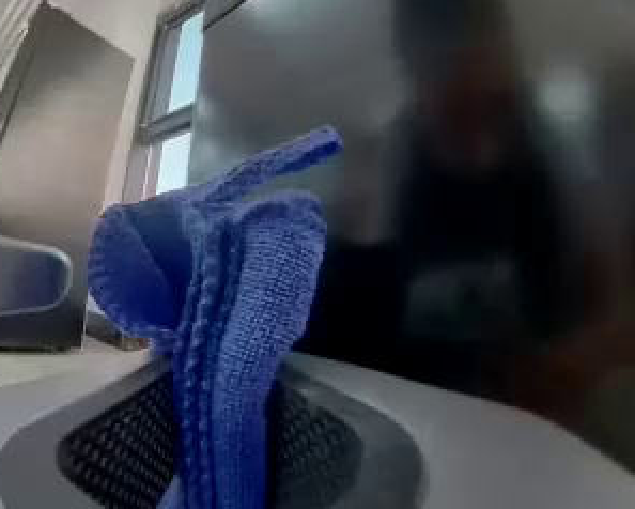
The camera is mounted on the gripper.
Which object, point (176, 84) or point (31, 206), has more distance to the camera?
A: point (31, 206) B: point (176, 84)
B: point (176, 84)
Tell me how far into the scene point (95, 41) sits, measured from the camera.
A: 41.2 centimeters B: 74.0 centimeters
B: 74.0 centimeters
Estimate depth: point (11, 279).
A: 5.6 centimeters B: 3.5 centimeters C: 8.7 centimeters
C: 8.7 centimeters
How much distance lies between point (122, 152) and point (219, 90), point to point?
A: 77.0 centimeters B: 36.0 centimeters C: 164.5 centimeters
C: 164.5 centimeters
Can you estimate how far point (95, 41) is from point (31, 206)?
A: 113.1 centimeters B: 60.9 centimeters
B: 60.9 centimeters
